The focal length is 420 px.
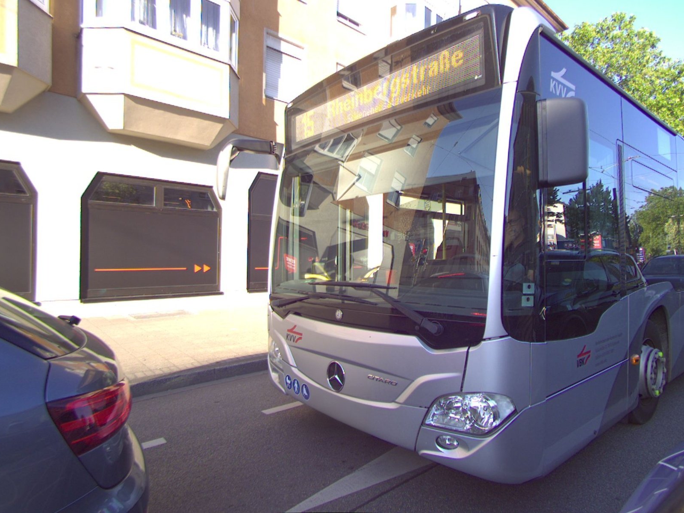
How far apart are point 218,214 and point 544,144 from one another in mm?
8597

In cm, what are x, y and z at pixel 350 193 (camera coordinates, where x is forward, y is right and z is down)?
(347, 7, -50)

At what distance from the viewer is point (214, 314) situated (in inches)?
344

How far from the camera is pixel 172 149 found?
9.13m

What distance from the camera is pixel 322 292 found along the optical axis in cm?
326

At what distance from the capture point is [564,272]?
2760 millimetres

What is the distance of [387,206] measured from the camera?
5.11m

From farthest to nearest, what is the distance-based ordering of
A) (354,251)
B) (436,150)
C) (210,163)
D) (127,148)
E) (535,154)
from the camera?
(210,163) → (127,148) → (354,251) → (436,150) → (535,154)

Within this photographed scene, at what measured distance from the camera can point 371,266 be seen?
3.44 metres

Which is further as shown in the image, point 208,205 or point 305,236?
point 208,205

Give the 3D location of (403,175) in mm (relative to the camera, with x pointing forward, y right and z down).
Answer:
(3072, 443, -560)

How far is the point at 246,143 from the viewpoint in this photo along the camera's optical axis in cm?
388

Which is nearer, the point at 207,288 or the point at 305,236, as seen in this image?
the point at 305,236

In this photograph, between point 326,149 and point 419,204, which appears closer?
point 326,149

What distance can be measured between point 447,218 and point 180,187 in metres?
6.71

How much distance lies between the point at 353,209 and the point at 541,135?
2.60 m

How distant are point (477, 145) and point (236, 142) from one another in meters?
2.18

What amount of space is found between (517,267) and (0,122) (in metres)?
8.58

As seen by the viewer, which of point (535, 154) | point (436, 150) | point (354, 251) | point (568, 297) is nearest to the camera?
point (535, 154)

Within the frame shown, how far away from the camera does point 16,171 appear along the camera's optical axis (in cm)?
729

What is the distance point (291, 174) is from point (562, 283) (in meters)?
2.43

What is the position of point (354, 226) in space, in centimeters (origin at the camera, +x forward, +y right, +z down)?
(473, 14, -32)

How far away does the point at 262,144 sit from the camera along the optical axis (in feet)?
13.2
